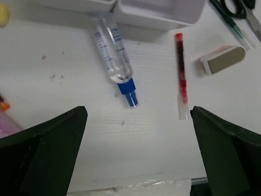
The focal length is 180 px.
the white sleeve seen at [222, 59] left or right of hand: right
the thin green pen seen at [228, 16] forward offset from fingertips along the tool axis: 189 millimetres
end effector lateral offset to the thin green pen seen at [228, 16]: right 141 millimetres
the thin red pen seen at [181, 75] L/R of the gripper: right
